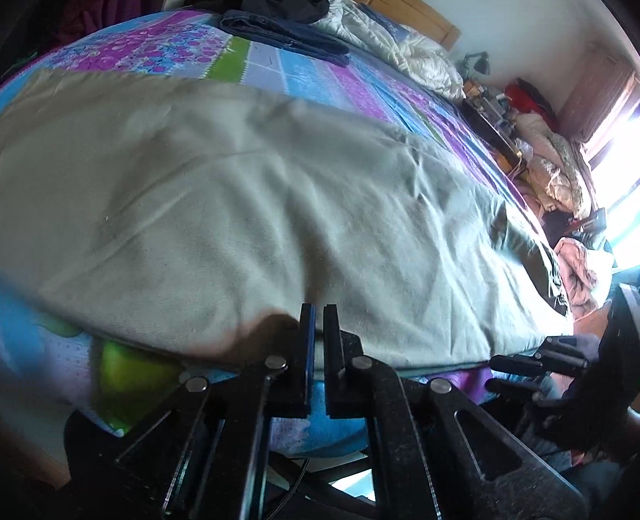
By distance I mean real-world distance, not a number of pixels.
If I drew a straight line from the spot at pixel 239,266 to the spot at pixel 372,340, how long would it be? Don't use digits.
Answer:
Eight centimetres.
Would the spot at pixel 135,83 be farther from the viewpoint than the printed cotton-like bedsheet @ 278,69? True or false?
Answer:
False.
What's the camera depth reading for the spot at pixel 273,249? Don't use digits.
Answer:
Fourteen centimetres.
